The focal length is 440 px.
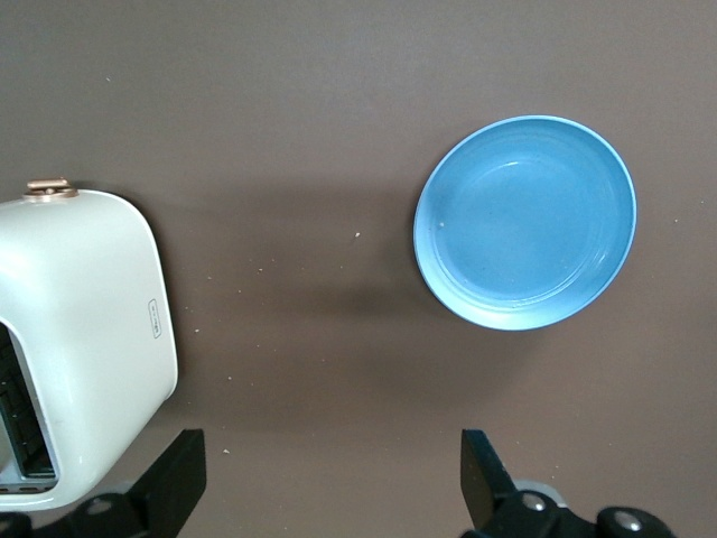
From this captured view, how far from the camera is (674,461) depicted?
0.504m

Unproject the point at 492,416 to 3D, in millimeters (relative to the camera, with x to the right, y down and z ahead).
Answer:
(147, 161, 488)

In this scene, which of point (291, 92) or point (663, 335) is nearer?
point (291, 92)

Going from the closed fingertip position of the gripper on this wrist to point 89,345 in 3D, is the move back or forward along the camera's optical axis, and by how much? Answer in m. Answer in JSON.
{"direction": "forward", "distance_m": 0.149}

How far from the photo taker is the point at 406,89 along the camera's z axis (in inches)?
14.86

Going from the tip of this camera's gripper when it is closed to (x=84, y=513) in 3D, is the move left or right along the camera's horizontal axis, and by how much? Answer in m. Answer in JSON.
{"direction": "left", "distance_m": 0.054}

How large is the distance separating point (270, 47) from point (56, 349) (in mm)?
286

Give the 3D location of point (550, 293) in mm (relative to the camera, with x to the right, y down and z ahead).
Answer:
(185, 19, 424)

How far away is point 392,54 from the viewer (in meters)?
0.369

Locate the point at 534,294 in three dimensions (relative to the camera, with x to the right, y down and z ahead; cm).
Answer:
(17.0, 2.0, 42.7)

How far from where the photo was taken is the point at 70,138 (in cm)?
39.5

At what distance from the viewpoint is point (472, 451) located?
0.442ft

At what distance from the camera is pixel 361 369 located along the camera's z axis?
471mm

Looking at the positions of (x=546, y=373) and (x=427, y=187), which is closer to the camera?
(x=427, y=187)

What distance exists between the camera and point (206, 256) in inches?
16.95

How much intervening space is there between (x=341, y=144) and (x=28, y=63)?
280 millimetres

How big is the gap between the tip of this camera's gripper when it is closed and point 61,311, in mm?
231

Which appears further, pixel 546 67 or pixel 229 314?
pixel 229 314

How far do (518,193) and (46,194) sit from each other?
1.339ft

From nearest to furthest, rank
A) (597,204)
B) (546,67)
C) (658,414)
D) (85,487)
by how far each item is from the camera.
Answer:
(85,487) < (546,67) < (597,204) < (658,414)

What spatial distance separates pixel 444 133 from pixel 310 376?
0.283 metres

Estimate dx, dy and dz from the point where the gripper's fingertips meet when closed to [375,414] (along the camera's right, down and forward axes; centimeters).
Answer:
(2.6, 9.6, 32.5)

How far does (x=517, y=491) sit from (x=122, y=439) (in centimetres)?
35.6

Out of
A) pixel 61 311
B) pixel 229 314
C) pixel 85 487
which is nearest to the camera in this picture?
pixel 61 311

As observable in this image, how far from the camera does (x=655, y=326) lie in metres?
0.449

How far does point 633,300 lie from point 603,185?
5.28 inches

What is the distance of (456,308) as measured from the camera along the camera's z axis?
419 millimetres
